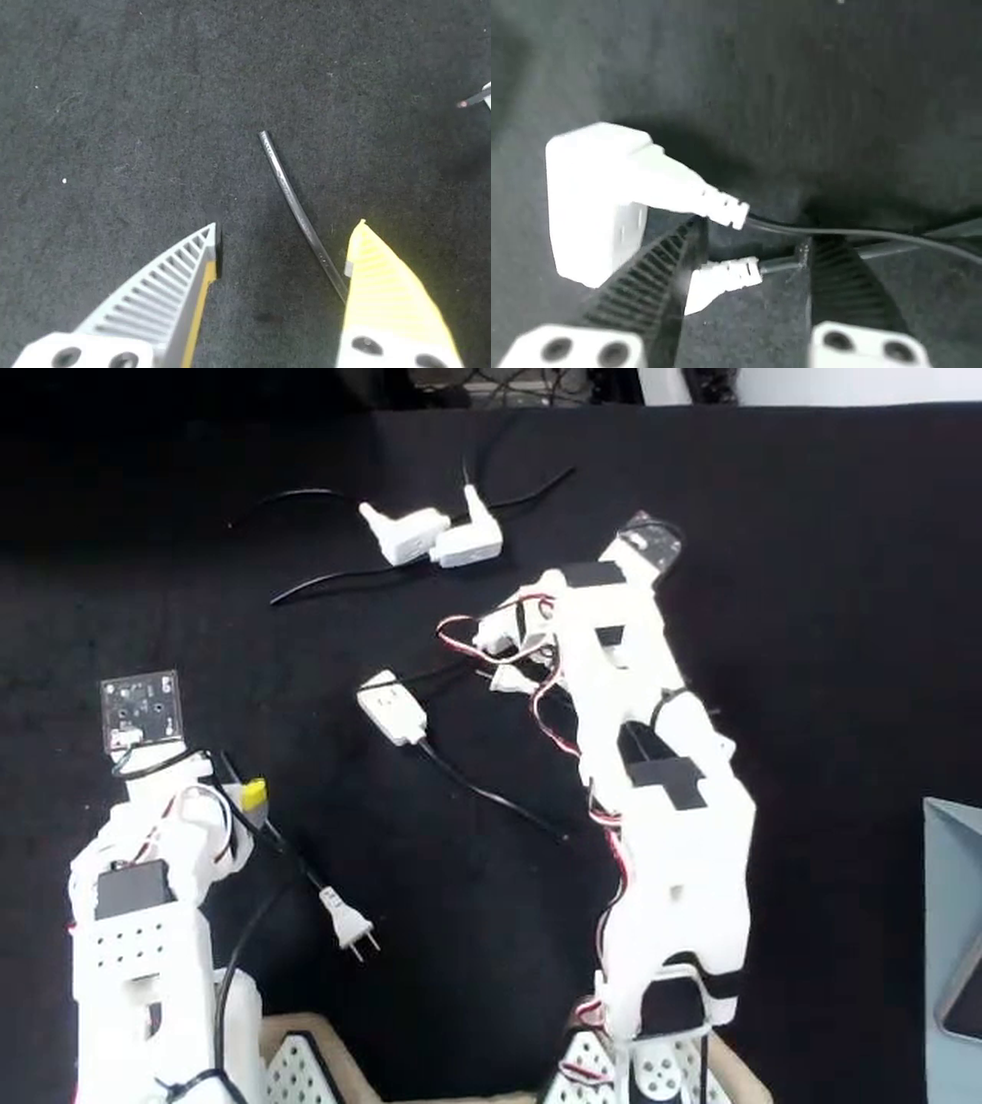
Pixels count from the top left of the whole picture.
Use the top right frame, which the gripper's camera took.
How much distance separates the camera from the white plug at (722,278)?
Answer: 126 mm.
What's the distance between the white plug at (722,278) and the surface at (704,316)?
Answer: 27 mm.
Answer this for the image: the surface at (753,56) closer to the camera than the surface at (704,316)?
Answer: Yes.
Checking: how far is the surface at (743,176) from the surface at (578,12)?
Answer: 72 mm.
